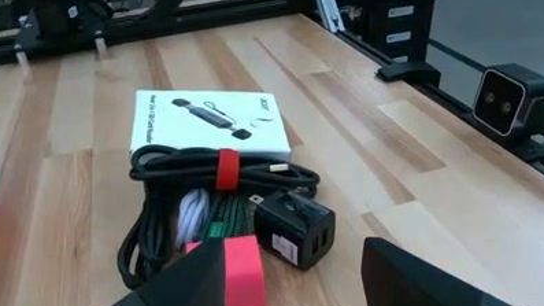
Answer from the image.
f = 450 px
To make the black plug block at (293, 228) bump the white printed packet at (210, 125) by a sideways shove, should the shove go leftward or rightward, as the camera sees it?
Leftward
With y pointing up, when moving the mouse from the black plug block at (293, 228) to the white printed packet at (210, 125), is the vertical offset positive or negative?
Positive
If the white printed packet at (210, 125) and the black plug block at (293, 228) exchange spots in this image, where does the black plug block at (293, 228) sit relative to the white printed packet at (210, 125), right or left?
Left
